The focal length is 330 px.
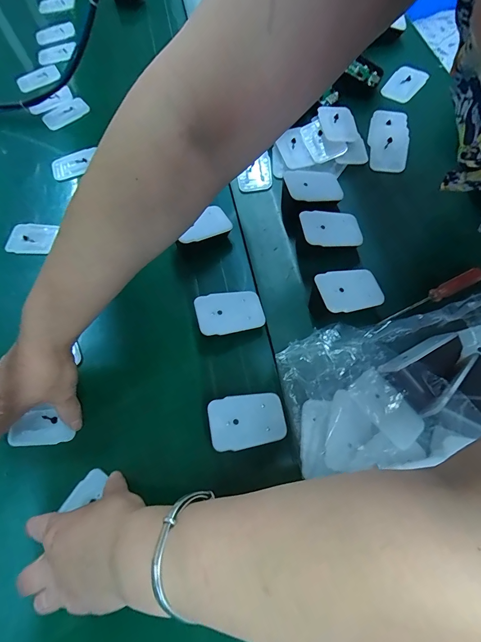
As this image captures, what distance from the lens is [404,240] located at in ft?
1.362

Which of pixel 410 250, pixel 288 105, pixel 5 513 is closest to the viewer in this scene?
pixel 288 105

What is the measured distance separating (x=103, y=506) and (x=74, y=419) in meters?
0.121

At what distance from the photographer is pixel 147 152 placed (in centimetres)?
19.4

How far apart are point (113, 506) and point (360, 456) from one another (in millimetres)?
203

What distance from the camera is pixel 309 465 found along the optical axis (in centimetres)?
28.8

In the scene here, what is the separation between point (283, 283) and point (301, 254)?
47 mm

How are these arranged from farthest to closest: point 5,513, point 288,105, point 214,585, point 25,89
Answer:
point 25,89 > point 5,513 > point 288,105 > point 214,585

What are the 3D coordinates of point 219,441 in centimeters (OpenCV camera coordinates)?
(-1.8, 10.4, 28.3)

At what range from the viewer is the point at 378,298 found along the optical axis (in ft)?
1.078

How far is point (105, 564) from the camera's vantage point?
198 millimetres

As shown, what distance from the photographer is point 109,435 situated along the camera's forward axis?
0.349 m

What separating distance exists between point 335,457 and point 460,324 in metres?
0.177

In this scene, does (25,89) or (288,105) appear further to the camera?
(25,89)

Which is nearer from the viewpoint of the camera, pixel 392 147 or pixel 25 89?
pixel 392 147

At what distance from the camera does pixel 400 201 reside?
1.370 ft

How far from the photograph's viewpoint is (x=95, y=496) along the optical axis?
30.5cm

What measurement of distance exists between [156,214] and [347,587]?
8.72 inches

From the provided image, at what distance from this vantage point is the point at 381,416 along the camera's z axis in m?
0.304

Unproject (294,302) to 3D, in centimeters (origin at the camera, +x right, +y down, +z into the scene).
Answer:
(6.0, -2.1, 36.2)

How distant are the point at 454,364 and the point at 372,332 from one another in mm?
75

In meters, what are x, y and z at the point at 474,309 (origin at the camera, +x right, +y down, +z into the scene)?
(0.228, -0.012, 0.319)

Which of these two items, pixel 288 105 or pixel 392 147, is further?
pixel 392 147
